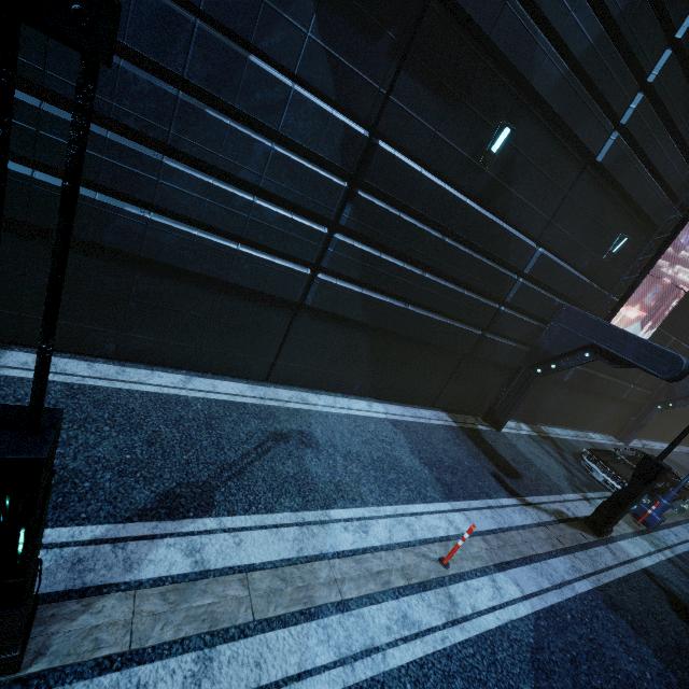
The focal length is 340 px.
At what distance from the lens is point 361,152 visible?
6.55 metres

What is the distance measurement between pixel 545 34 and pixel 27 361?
11613 mm

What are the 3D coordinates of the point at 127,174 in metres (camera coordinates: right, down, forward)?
(-3.38, -2.65, 5.38)

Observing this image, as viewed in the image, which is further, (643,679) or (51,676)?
(643,679)

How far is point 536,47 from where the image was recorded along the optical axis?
22.5 ft

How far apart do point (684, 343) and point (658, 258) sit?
8.89m

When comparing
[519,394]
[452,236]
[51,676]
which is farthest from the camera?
[519,394]

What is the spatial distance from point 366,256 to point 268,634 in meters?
6.64

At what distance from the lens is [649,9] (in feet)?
24.2

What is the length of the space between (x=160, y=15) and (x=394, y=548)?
870 centimetres

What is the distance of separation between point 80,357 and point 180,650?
538 centimetres

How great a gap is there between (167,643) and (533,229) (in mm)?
11175

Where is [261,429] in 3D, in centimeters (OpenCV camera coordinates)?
(-171, 173, 705)

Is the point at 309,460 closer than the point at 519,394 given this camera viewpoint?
Yes

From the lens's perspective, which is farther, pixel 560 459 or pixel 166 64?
pixel 560 459

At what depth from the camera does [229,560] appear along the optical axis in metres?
4.54

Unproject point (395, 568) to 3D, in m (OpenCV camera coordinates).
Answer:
(0.81, 3.57, 5.48)

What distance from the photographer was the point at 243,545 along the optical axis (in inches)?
188

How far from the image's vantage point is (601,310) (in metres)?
12.5

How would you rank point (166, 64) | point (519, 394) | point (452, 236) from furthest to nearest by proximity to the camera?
point (519, 394) > point (452, 236) > point (166, 64)

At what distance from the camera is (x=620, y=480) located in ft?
39.1

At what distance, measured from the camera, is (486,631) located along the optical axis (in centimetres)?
522

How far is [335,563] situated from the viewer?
5.10 metres
